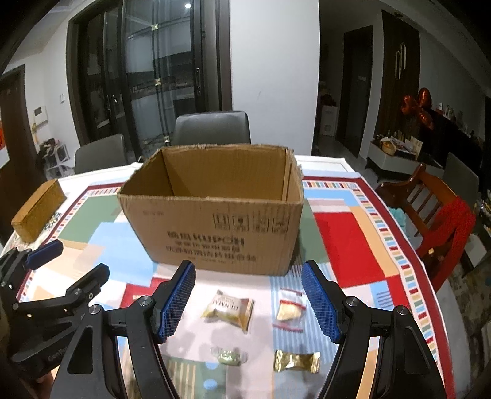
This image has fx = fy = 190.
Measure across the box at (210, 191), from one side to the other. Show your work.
Actual size ≈ 20.1 cm
Edge pixels: (206, 269), (213, 145)
Size in pixels = sqrt((213 - 206)^2 + (269 - 145)^2) = 124 px
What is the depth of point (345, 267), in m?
0.29
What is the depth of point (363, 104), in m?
2.03
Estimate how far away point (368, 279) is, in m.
0.26
